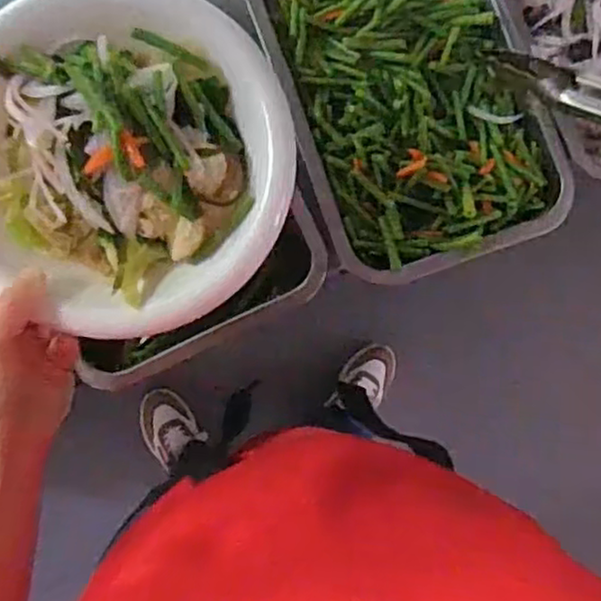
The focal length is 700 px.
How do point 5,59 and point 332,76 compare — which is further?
point 332,76

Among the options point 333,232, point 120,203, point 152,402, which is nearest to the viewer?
point 120,203

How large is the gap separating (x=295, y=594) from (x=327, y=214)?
0.342m

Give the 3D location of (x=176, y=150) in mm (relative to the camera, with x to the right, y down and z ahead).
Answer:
(-71, -85, 392)

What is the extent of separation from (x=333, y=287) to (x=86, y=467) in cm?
54.1

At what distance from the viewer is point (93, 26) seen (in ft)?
1.331

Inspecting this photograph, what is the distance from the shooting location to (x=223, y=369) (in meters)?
1.270

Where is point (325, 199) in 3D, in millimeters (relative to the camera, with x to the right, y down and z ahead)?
(19, -78, 532)

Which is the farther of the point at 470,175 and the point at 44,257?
the point at 470,175

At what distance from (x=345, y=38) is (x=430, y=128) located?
100 millimetres

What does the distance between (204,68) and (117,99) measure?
0.066 m

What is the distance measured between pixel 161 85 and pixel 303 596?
0.939ft

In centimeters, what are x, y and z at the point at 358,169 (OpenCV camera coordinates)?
(4.5, -10.2, 53.7)

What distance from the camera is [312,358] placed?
129.6 cm

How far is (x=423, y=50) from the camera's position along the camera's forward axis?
55.1 cm

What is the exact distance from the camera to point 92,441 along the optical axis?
123.4 cm

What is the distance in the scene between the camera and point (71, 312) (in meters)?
0.419

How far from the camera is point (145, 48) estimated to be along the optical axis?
0.415m

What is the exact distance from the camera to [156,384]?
1.253 metres

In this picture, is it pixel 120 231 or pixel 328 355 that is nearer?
pixel 120 231

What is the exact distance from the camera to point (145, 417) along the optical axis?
1.254m

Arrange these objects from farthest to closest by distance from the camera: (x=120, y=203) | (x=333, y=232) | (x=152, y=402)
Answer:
1. (x=152, y=402)
2. (x=333, y=232)
3. (x=120, y=203)

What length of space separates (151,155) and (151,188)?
0.062 feet
